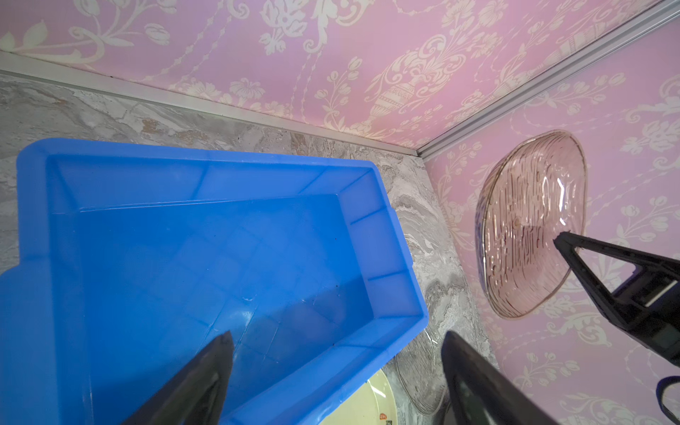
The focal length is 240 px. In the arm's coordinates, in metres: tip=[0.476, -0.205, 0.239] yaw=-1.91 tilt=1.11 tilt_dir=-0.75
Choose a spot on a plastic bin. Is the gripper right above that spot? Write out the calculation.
Plastic bin: pixel (175, 245)
Where the gripper would land: (201, 347)
Offset right in the picture: about -0.047 m
Offset up in the picture: about 0.089 m
Picture right, in the arm's axes = (cos(yaw), sin(yaw)) = (cos(-1.91), sin(-1.91)) = (-0.333, -0.943)
Picture up, in the arm's axes = (-sin(yaw), cos(yaw)) = (0.943, -0.333)
Move = offset right * picture right + offset up * picture up = -0.047 * (-0.333, -0.943) + 0.089 * (0.943, -0.333) = (0.100, 0.015) m
Target = tip + move = (0.476, -0.205) + (0.100, 0.015) = (0.576, -0.190) m
Distance to move = sqrt(0.100^2 + 0.015^2) = 0.101 m
Lined up (within 0.02 m)? 0.101 >= 0.02, so no
